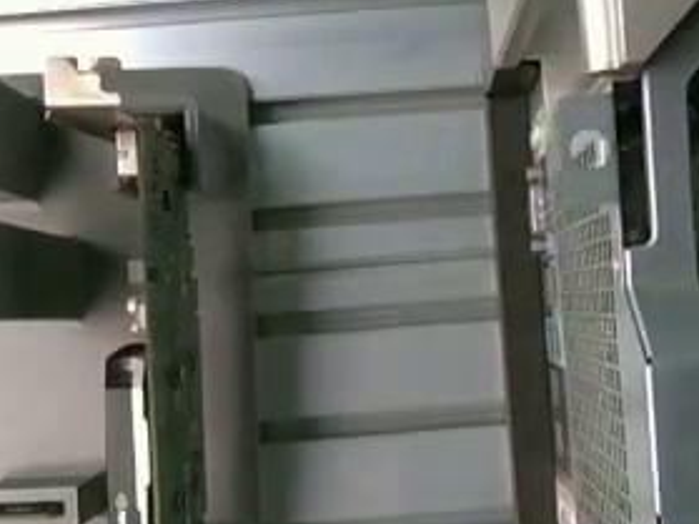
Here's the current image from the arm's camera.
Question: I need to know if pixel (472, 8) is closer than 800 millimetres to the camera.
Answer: Yes.

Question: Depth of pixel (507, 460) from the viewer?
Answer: 364 millimetres.

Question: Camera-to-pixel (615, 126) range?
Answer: 216 millimetres.

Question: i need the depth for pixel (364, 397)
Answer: 370 millimetres.

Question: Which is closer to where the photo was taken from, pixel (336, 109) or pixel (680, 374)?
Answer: Pixel (680, 374).

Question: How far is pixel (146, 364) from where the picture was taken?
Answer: 294 millimetres.

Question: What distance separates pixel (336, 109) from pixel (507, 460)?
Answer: 146 millimetres.

